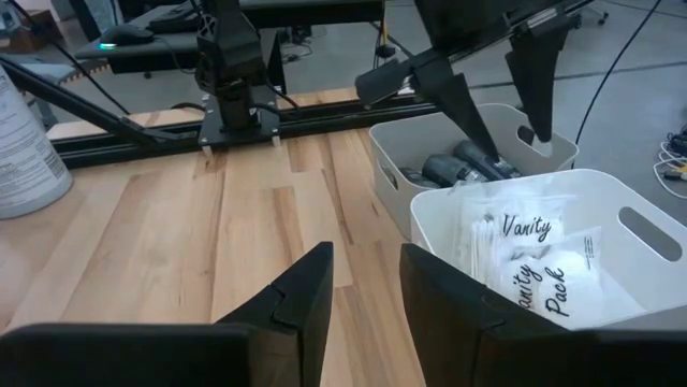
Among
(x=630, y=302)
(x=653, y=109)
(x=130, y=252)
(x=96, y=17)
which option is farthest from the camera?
(x=96, y=17)

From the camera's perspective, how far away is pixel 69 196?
470 mm

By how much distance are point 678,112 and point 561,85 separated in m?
0.775

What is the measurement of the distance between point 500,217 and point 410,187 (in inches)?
3.20

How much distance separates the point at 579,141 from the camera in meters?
2.189

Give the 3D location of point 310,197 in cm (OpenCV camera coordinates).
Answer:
(-3.8, 0.2, 44.4)

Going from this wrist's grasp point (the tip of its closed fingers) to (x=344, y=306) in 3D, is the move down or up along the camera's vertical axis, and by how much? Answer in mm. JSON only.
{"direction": "down", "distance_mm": 82}

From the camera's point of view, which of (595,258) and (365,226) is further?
(365,226)

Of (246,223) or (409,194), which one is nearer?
(409,194)

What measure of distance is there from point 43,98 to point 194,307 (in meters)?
0.377

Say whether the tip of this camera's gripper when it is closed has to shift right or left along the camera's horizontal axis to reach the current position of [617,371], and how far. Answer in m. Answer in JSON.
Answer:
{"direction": "right", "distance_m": 0.017}

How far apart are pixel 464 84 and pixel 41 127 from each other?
0.526m

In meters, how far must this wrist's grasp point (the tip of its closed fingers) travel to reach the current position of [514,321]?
0.053

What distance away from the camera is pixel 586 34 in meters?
3.943

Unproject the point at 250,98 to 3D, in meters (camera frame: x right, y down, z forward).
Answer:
(-0.139, -0.150, 0.536)

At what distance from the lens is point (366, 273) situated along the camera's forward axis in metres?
0.344

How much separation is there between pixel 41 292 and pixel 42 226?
4.77 inches

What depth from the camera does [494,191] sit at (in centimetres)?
30.2

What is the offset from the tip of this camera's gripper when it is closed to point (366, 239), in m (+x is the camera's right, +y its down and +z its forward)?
(0.018, 0.029, 0.272)

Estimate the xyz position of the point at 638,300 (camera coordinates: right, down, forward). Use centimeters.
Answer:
(25.7, 9.0, 29.7)

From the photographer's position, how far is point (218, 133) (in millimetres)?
539

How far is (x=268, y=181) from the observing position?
477 mm

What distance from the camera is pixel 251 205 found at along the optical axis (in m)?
0.436

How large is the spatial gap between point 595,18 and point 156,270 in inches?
225.56

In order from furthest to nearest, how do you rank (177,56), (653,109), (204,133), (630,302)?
1. (653,109)
2. (177,56)
3. (204,133)
4. (630,302)

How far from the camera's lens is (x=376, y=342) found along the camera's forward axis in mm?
287

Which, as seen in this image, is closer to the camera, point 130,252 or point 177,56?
point 130,252
